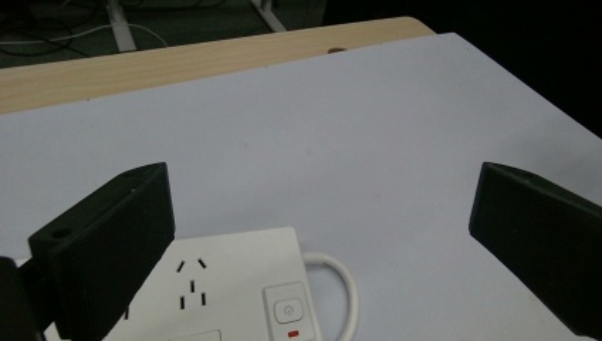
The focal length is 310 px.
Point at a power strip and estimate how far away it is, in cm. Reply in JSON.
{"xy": [225, 290], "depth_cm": 19.8}
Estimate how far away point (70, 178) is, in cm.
25.0
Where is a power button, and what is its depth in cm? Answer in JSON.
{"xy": [287, 309], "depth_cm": 19.7}
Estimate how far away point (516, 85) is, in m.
0.499
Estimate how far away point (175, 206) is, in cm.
25.2
